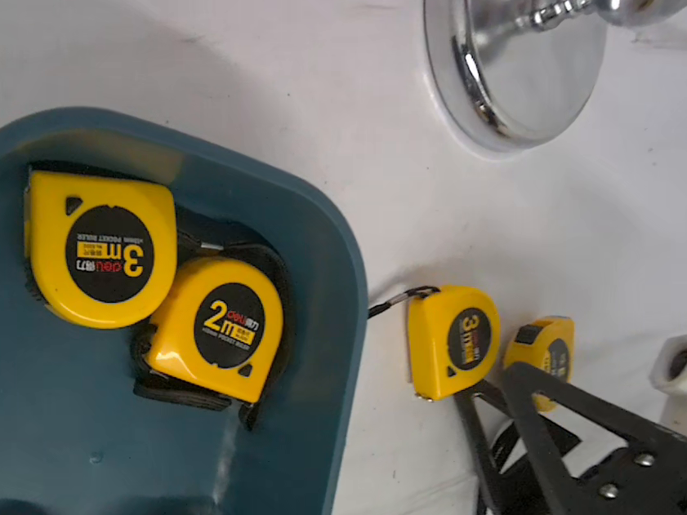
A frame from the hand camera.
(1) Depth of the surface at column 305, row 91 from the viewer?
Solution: 0.286 m
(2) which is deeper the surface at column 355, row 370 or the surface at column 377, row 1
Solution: The surface at column 377, row 1
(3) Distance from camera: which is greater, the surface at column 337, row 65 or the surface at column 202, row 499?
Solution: The surface at column 337, row 65
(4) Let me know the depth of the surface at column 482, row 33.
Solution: 0.337 m
